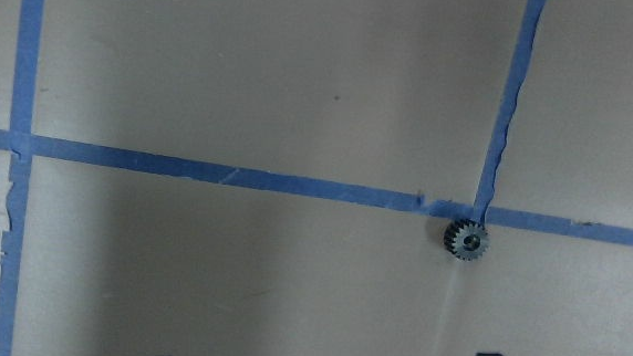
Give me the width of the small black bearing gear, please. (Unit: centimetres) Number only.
2.4
